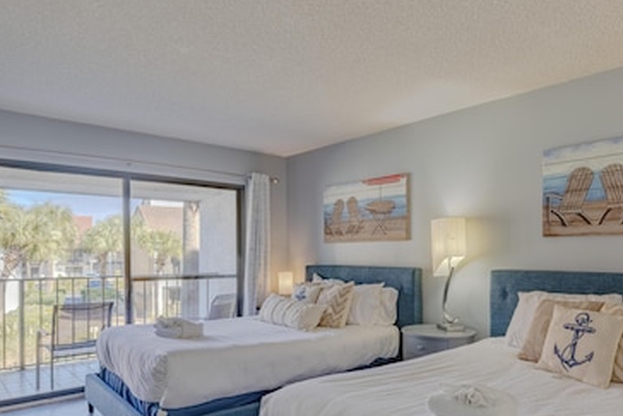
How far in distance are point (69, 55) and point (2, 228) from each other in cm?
223

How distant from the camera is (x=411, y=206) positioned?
168 inches

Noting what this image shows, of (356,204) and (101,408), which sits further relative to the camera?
(356,204)

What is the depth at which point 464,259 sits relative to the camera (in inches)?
147

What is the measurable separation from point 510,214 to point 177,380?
2585 millimetres

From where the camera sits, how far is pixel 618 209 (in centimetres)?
280

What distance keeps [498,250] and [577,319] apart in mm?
1329

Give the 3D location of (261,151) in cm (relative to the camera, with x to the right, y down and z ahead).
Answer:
(-55, -63, 573)

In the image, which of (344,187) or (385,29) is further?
(344,187)

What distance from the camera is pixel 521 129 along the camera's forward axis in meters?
3.43

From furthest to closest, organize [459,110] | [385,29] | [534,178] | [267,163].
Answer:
[267,163] → [459,110] → [534,178] → [385,29]

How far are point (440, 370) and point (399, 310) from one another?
1.84 m

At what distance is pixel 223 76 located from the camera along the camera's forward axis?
339cm

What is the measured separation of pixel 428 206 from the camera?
411 centimetres

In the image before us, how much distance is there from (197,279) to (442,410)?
439 centimetres

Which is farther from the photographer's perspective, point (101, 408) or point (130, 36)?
point (101, 408)

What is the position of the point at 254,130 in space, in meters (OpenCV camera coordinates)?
(-0.52, -0.72, 4.81)

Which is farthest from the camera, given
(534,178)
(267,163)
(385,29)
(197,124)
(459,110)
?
(267,163)

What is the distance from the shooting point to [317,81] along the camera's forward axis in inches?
134

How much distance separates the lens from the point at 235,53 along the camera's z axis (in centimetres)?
303

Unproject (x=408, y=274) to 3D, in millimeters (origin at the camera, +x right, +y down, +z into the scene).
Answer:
(876, 603, 4112)

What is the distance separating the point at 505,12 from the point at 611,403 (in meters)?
1.88

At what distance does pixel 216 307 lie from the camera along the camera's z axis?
530 cm
